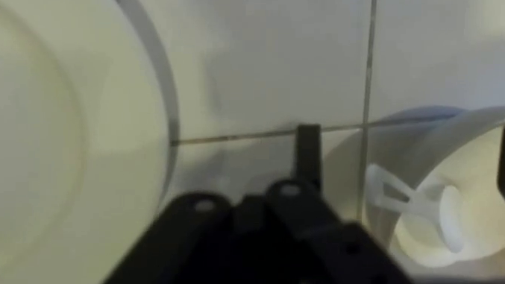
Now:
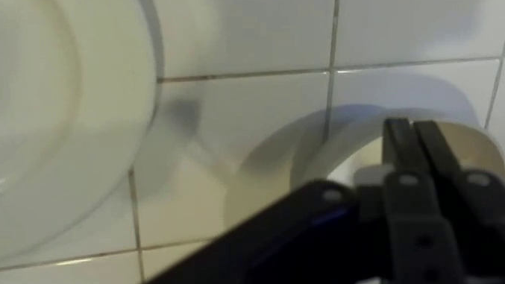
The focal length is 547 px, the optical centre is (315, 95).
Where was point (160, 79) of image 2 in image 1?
[174, 141]
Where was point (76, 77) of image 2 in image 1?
[80, 141]
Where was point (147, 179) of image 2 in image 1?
hidden
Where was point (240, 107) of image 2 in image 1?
[264, 170]
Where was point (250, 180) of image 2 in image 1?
hidden
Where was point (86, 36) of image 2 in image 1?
[90, 96]
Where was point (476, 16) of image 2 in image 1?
out of view
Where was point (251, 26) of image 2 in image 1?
[275, 80]
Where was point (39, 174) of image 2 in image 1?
[38, 251]
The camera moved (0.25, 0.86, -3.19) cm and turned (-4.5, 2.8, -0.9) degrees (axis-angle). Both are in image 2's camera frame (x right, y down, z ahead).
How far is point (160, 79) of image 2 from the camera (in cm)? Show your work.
Same point in image 1: (174, 141)
Lens distortion: small
With the camera's turn undone = (174, 141) rotated by (4.5, -2.8, 0.9) degrees = (145, 96)
Parallax in y = 96 - 79 = 17 px
Pixels from centre = 96 - 95 = 1 px
Depth = (focal length × move down - pixels from centre × move ahead) / parallax = (547 × 0.86 - 1 × (-3.19)) / 17 = (470.42 - (-3.19)) / 17 = 473.61 / 17 = 27.9 cm
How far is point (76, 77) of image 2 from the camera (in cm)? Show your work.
Same point in image 1: (80, 141)
Lens distortion: small
With the camera's turn undone = (80, 141) rotated by (4.5, -2.8, 0.9) degrees = (48, 94)
Parallax in x = 48 - 76 = -28 px
Pixels from centre = 48 - 315 = -267 px
Depth = (focal length × move right - pixels from centre × move ahead) / parallax = (547 × 0.25 - (-267) × (-3.19)) / (-28) = (136.75 - 851.73) / (-28) = -714.98 / (-28) = 25.5 cm
